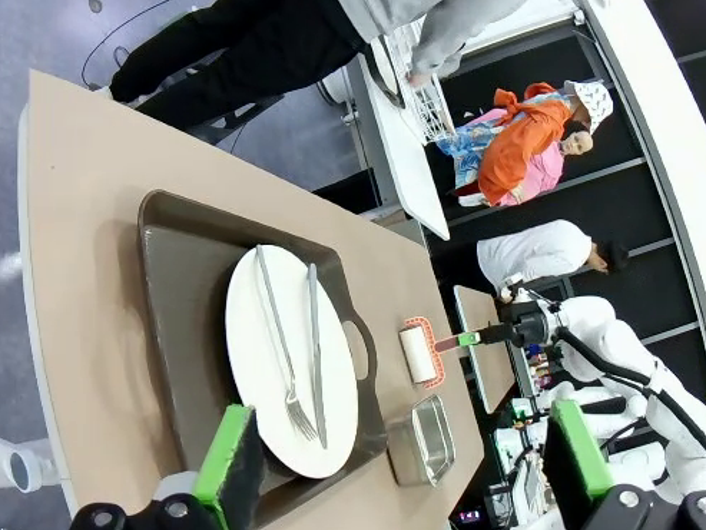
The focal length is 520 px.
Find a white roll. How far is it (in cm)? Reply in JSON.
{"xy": [416, 345], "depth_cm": 95.8}
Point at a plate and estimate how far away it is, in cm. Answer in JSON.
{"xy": [252, 345], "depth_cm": 47.6}
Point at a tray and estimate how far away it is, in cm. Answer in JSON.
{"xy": [192, 242], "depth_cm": 45.8}
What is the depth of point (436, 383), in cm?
100.9
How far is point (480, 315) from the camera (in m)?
2.552
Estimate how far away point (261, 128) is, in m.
2.397
